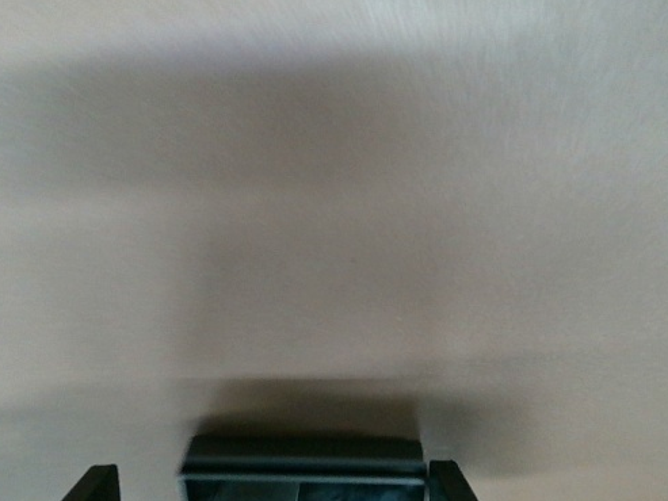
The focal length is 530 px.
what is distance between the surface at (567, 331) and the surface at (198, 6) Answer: 12.6 centimeters.
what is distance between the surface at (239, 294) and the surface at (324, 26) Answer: 7.1 centimeters.
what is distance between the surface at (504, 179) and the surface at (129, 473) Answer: 14.5 centimeters.
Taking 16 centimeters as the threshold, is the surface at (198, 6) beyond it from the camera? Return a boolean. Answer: False
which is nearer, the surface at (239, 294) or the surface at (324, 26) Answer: The surface at (324, 26).
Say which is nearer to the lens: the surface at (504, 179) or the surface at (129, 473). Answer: The surface at (504, 179).
